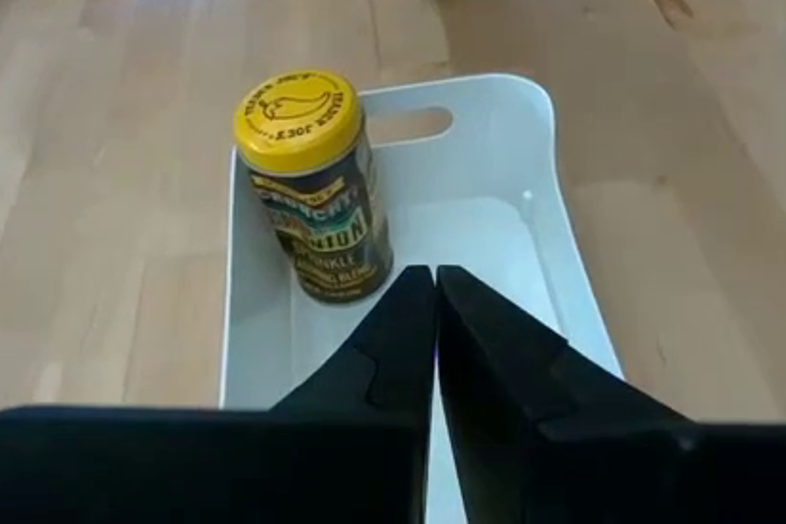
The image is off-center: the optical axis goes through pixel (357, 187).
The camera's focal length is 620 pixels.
Where is the yellow-lidded jar located with respect to the camera? Answer as x, y, z in centimeters, with axes x forward, y left, z up.
(22.3, 2.1, 2.5)
